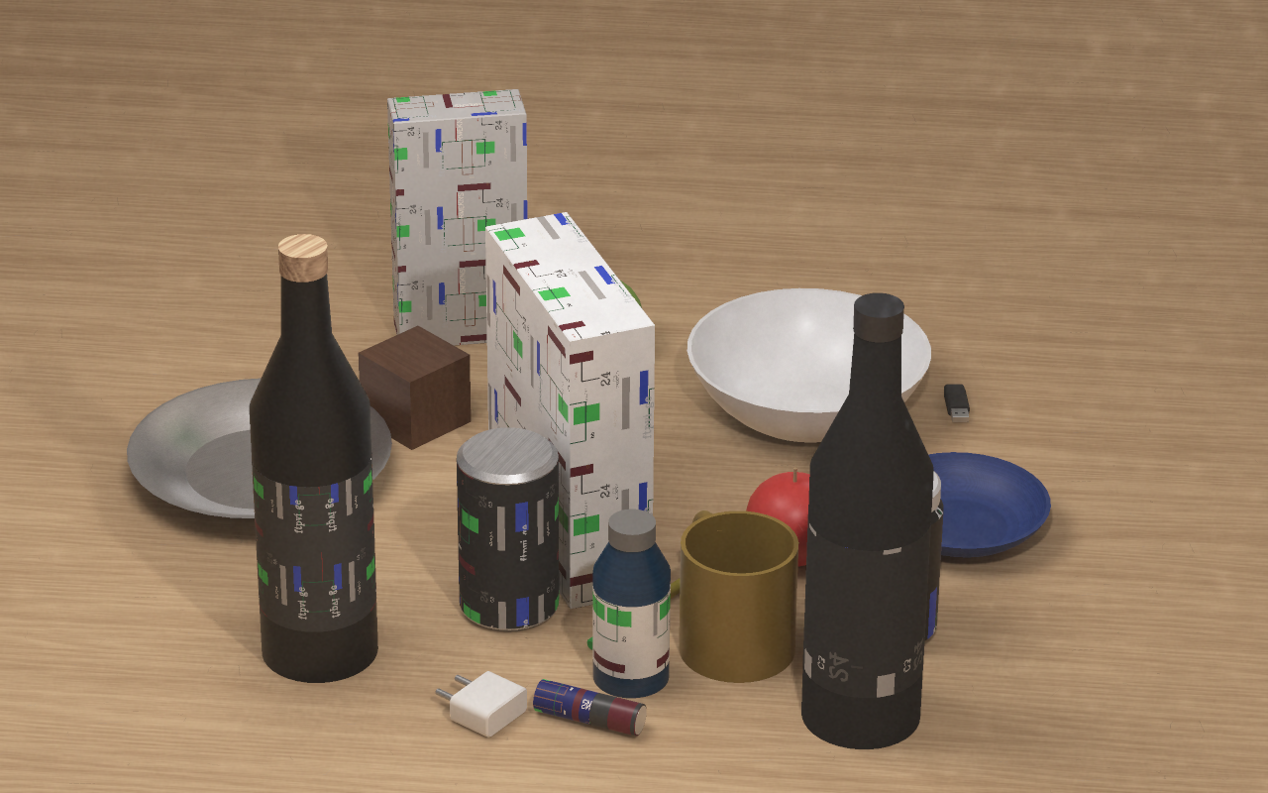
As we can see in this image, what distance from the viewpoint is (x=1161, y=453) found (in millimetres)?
2771

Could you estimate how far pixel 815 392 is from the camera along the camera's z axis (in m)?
2.832

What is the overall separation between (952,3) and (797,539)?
0.989m

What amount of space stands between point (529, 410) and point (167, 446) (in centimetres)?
29.7

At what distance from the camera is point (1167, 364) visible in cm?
287.7

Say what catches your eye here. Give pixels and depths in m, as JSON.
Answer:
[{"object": "USB stick", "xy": [957, 402], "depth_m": 2.811}, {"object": "bowl", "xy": [987, 504], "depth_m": 2.705}]

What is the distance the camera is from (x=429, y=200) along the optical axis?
2826mm

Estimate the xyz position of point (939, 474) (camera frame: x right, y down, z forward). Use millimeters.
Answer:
(212, 54, 2719)

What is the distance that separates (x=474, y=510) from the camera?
2533 mm

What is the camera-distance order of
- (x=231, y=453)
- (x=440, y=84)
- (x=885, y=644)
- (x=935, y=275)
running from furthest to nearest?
(x=440, y=84)
(x=935, y=275)
(x=231, y=453)
(x=885, y=644)

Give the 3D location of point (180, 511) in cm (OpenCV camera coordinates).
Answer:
(-31.2, 7.9, 269.8)

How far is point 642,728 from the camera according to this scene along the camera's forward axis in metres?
2.483

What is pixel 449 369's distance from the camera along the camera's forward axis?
2.763m

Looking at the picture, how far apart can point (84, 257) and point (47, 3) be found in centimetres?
45.5

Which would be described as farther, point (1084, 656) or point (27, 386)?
point (27, 386)

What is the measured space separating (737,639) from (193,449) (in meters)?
0.465

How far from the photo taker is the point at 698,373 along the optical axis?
275.8 cm

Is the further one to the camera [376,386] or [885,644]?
[376,386]
